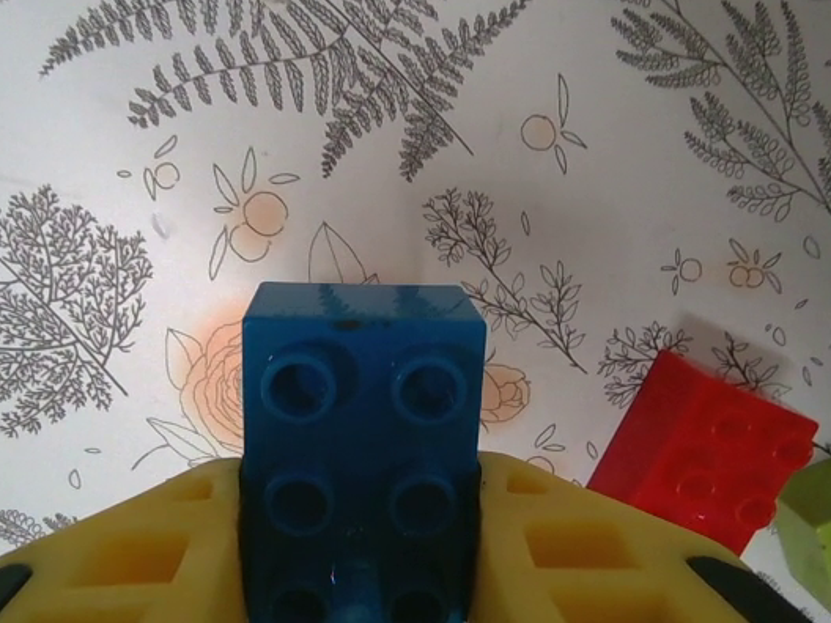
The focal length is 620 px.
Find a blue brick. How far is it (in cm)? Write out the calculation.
Pixel: (362, 375)
Endpoints: (243, 458), (476, 461)
Size in pixels = √((476 - 243)² + (461 - 458)²) = 233 px
True size ≈ 3.1 cm
Depth = focal length × true size / size in pixels = 620 × 3.1 / 233 = 8.2 cm
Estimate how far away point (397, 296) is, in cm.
9.4
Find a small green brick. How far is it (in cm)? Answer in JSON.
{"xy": [812, 497], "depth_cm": 15.4}
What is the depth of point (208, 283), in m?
0.149
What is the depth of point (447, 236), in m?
0.148
